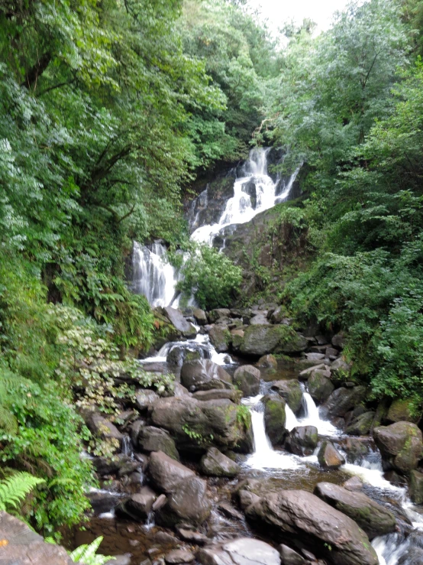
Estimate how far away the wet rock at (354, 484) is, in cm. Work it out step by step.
Edges: (343, 484), (363, 484)
Physical span ≈ 33.6 cm
Span in the image = 363 − 343 = 20 px
Focal length ≈ 350 px
Depth = focal length × physical span ÷ span in the image = 350 × 33.6 ÷ 20 = 588.0 cm
